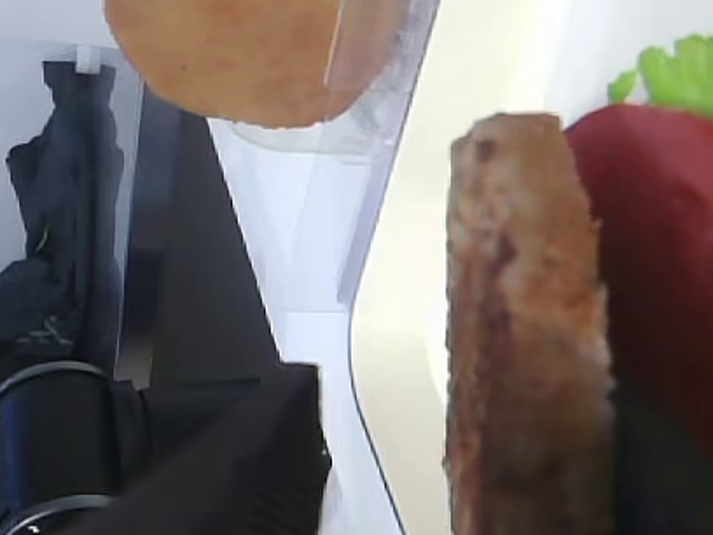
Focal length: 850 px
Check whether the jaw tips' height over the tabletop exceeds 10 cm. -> No.
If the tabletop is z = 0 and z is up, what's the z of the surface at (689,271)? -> 3.0 cm.
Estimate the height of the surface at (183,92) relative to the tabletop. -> 7.3 cm.
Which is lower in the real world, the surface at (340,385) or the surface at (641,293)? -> The surface at (340,385).
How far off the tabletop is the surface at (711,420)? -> 3.1 cm.
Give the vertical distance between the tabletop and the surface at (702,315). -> 3.0 cm.
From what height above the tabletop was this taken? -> 12.1 cm.
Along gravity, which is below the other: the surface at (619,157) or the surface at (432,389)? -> The surface at (432,389).
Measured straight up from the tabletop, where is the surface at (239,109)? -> 5.4 cm.
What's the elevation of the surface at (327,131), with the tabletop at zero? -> 2.3 cm.
